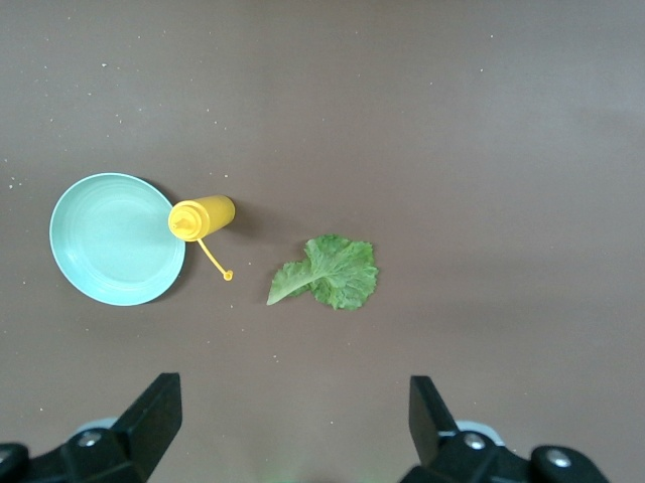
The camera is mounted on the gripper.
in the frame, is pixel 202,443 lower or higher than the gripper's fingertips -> Lower
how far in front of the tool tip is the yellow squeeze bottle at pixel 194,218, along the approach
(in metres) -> 0.280 metres
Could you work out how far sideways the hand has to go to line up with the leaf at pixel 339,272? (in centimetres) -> 3.5 centimetres right
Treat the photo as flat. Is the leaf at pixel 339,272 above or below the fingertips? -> Above
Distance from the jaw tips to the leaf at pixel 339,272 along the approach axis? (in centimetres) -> 41.8 centimetres
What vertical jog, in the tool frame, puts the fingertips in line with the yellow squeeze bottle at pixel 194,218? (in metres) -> 0.055 metres up
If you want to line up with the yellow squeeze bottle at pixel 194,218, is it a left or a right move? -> Left
